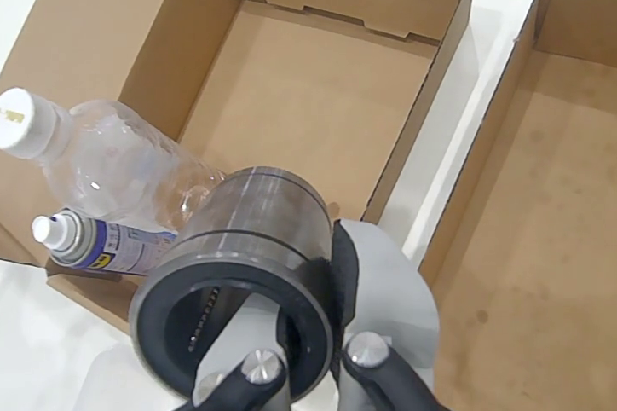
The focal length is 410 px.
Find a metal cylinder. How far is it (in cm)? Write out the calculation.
Position in the image: (262, 230)
Opposite edges: (144, 283), (328, 283)
Span in the image = 328 - 144 = 184 px
Real span ~ 4.7 cm
Distance = focal length * real span / span in the image = 410 * 4.7 / 184 = 10.5 cm
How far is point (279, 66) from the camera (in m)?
0.346
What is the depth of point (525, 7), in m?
0.295
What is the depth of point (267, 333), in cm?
9.7
